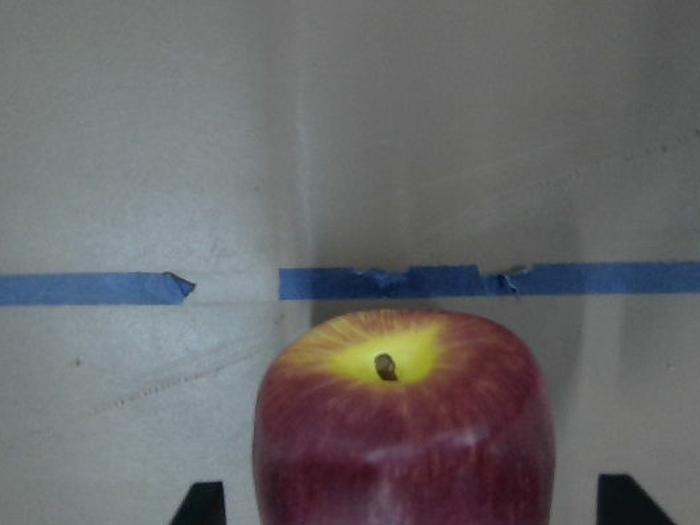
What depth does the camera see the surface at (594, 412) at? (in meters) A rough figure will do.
About 0.19 m.
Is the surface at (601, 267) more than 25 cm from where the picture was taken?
No.
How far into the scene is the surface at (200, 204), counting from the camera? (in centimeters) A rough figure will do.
About 18 cm.
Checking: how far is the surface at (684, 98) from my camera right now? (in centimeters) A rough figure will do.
About 16 cm.
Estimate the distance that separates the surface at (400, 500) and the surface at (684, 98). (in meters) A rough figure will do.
About 0.13 m.
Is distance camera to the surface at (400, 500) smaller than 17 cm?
Yes.
